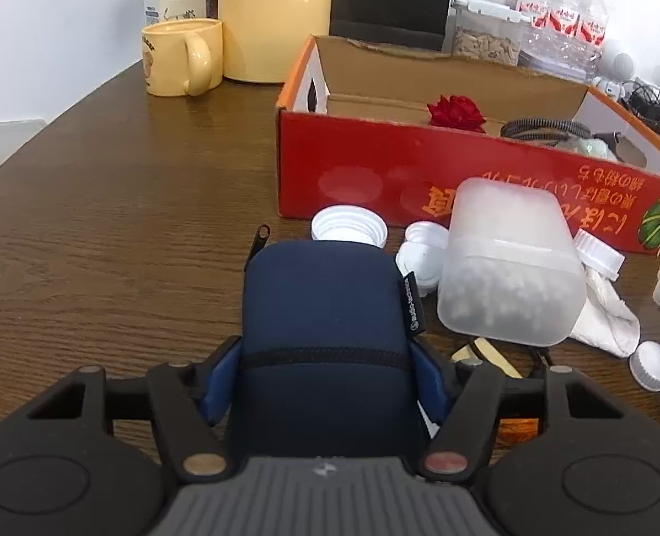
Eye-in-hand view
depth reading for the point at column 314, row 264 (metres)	0.153
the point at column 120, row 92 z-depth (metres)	0.422
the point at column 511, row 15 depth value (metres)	0.451
